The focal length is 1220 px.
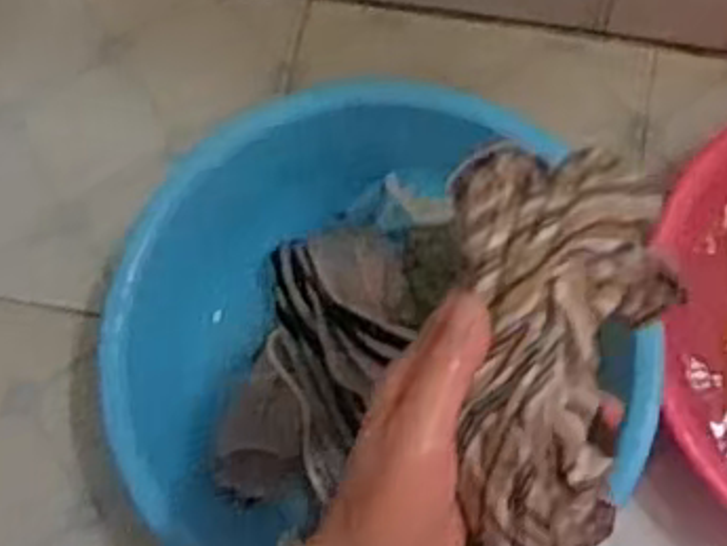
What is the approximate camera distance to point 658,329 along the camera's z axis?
0.817 metres

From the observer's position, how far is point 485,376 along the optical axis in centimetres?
44.5

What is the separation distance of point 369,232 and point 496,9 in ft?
0.725

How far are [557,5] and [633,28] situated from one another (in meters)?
0.064

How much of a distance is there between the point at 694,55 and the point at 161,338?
1.576 feet

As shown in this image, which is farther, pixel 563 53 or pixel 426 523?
pixel 563 53

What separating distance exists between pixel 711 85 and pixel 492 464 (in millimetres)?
609

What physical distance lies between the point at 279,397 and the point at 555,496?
1.581 ft

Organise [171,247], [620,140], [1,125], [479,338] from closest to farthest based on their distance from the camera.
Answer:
[479,338], [171,247], [620,140], [1,125]

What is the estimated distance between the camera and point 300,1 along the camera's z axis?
3.307ft

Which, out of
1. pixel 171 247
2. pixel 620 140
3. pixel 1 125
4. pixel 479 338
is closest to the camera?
pixel 479 338

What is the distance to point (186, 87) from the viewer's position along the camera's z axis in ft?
3.349

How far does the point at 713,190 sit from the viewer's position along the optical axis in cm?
84.5

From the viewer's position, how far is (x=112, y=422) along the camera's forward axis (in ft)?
2.726

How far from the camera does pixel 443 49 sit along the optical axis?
996 mm

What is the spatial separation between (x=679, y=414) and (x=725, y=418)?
0.042 m

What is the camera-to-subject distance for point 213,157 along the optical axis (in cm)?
85.5

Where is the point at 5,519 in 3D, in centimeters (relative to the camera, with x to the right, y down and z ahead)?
(-27.5, 18.9, 97.6)

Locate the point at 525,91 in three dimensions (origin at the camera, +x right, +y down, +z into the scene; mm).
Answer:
(130, -145, 970)

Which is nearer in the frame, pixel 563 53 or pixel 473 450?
pixel 473 450

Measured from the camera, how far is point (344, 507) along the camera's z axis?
0.451m

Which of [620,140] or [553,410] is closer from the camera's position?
[553,410]

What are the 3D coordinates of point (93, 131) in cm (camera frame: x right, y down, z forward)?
(-22.0, -11.6, 101.1)
